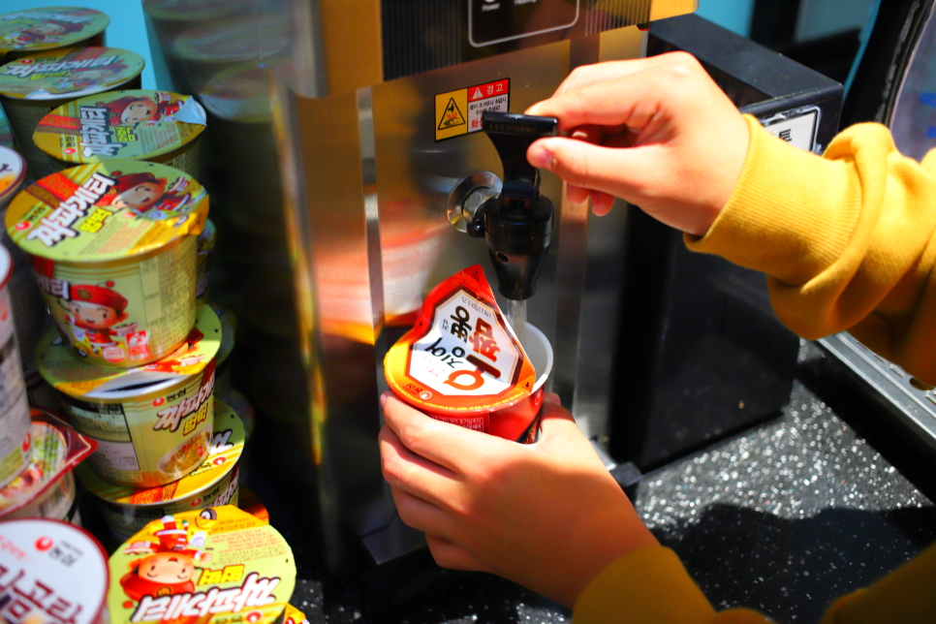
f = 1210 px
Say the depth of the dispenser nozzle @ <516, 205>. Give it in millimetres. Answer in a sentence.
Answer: Looking through the camera, the dispenser nozzle @ <516, 205> is about 750mm away.
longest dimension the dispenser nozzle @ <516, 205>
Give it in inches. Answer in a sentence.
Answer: The true length of the dispenser nozzle @ <516, 205>, not its pixel size, is 4.5in.
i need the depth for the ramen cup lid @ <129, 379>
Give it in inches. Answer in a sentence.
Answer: The estimated depth of the ramen cup lid @ <129, 379> from the camera is 28.9in.
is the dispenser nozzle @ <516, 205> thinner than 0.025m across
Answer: No
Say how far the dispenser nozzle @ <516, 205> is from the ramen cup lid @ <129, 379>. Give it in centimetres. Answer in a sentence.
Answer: Between the dispenser nozzle @ <516, 205> and the ramen cup lid @ <129, 379>, the distance is 25.9cm.
